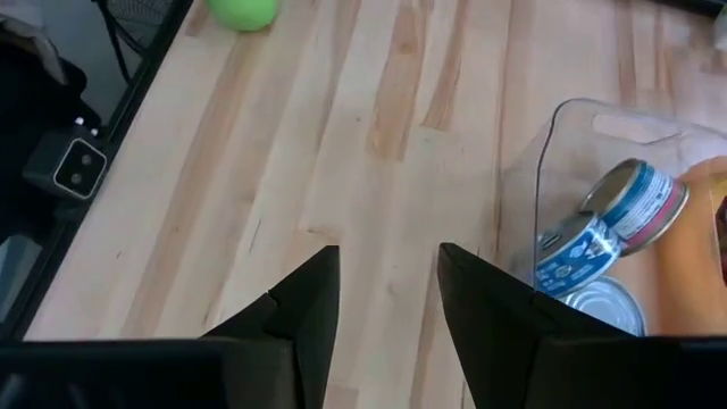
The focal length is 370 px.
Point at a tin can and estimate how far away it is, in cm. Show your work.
Location: (637, 198)
Opposite edges: (610, 171), (663, 231)
Span in the image = √((663 - 610)² + (231 - 171)²) = 80 px
True span ≈ 6.8 cm
Depth = focal length · true span / span in the image = 370 · 6.8 / 80 = 31.4 cm
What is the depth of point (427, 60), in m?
0.428
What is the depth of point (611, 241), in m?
0.283
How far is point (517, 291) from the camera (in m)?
0.074
